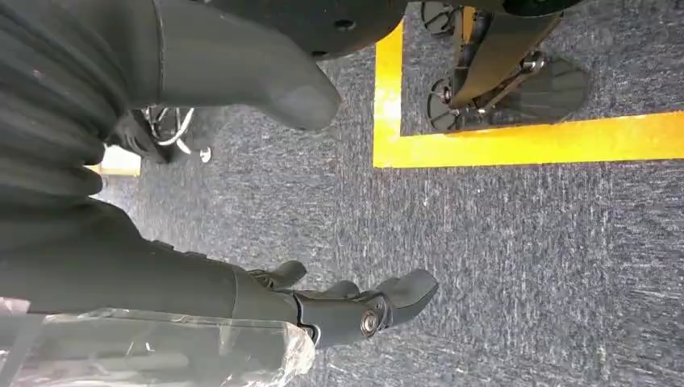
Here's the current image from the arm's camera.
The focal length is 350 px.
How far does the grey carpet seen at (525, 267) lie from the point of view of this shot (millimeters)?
~539 millimeters
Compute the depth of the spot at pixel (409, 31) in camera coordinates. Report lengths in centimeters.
~66.0 centimeters
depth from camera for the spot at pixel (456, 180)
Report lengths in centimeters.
~60.3 centimeters
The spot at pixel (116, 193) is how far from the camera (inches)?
~55.0 inches
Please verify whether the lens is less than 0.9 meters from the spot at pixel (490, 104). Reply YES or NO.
YES
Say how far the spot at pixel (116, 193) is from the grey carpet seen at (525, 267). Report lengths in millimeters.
~1476 millimeters
